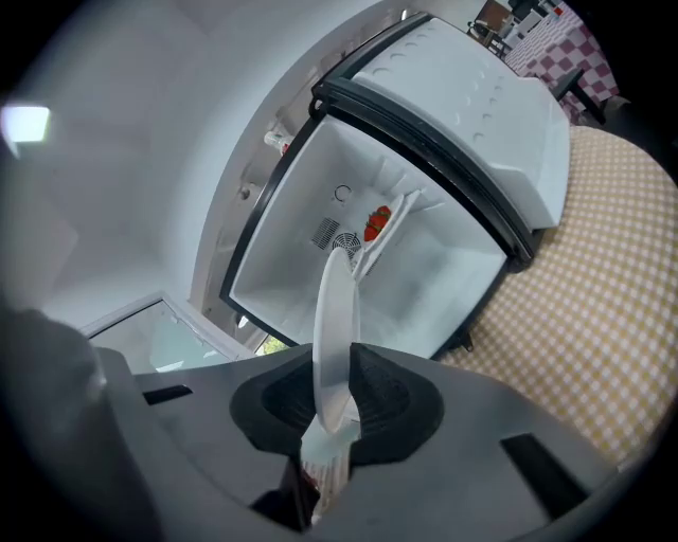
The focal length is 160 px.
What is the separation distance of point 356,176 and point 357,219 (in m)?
0.12

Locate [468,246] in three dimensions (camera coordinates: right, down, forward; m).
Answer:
(0.288, -0.051, 0.305)

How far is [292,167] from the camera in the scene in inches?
8.88

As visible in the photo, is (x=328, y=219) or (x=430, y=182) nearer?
(x=430, y=182)

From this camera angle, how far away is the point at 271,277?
16.11 inches

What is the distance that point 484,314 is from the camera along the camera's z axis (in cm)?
27.5

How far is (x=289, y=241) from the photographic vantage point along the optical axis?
0.43m

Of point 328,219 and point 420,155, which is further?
point 328,219

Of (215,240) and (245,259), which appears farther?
(215,240)

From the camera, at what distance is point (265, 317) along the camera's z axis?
0.983ft

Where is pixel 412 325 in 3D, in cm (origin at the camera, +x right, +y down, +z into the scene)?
(19.2, 15.3, 39.7)

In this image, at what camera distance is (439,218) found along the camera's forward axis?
0.30 m

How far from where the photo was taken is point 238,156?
996 millimetres

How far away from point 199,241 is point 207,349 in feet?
3.18

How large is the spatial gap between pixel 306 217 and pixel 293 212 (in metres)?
0.11

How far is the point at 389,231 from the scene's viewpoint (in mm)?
283

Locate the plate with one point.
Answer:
(337, 318)

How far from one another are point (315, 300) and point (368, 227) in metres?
0.26
